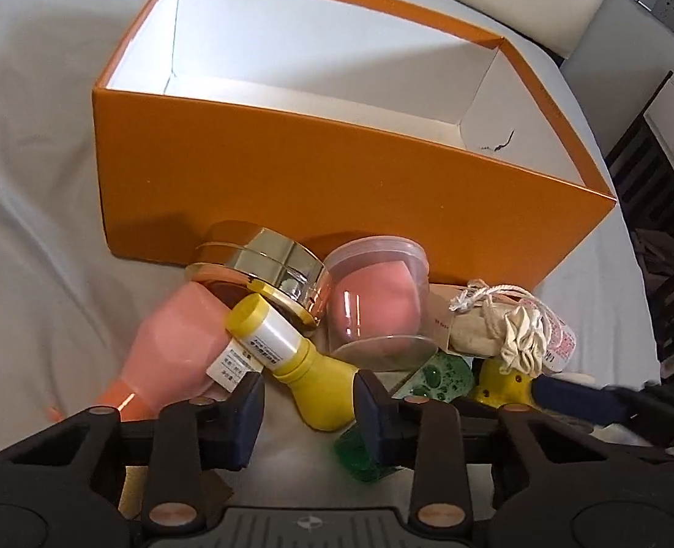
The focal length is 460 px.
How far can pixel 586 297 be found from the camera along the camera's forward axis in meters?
0.372

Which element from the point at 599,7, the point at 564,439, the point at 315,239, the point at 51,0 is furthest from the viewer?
the point at 599,7

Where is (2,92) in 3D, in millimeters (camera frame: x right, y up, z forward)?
(-297, 164, 305)

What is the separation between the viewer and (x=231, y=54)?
369mm

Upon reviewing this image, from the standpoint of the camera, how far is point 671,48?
31.41 inches

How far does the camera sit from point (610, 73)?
35.75 inches

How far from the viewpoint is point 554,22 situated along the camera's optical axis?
797 millimetres

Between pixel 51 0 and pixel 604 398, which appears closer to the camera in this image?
pixel 604 398

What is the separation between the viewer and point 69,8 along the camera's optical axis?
1.371 feet

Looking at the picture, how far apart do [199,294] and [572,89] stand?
43.73 inches

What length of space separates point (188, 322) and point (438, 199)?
0.464ft

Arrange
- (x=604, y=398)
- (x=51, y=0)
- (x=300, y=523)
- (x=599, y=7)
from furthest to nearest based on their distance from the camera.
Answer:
(x=599, y=7) > (x=51, y=0) > (x=604, y=398) > (x=300, y=523)

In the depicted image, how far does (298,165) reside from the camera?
211 mm

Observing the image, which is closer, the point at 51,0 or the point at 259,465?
the point at 259,465

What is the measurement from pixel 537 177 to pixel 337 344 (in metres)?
0.139

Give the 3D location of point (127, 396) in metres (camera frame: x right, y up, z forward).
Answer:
(-0.098, -0.058, 0.194)

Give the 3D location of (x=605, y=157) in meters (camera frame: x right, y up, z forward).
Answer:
(0.748, 0.318, 1.081)

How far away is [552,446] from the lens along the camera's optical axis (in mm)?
84

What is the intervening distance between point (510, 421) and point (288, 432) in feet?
0.532

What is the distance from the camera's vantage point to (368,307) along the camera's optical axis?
23.9 centimetres

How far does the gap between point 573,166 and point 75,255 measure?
1.104 feet

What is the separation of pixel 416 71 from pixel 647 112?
90.5 centimetres

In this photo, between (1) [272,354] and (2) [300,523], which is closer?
(2) [300,523]
